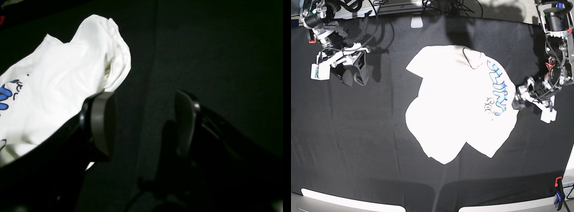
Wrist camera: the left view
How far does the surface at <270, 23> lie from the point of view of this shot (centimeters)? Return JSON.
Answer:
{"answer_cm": 24.6}
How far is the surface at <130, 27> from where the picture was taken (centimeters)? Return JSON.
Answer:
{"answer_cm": 34.8}
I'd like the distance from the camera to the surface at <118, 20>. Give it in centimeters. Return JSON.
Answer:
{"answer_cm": 37.1}
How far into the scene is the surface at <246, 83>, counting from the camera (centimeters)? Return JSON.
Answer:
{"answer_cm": 22.6}
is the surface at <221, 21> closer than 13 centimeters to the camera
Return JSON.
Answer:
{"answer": false}
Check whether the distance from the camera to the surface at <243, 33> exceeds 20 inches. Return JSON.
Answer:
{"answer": false}
